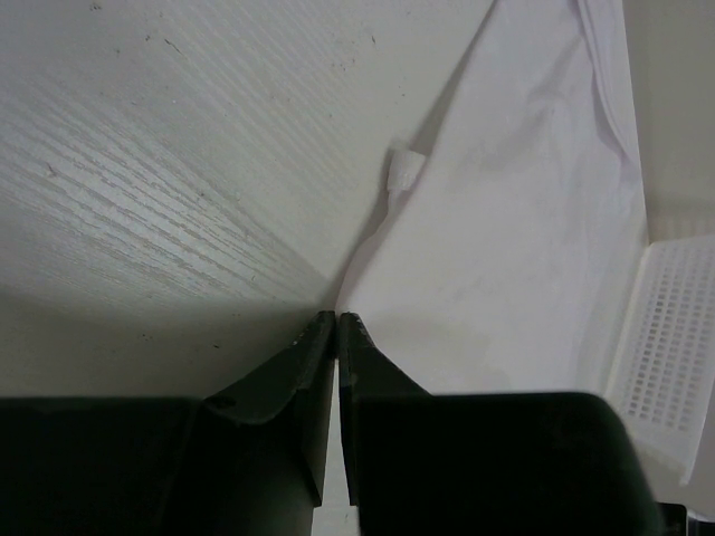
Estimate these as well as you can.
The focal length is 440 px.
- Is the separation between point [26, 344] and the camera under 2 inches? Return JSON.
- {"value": false}
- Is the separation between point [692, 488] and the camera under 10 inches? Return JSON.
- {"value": false}
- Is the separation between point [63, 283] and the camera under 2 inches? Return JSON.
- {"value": false}
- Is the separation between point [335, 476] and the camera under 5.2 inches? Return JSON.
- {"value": false}
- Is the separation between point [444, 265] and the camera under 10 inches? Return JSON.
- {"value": true}
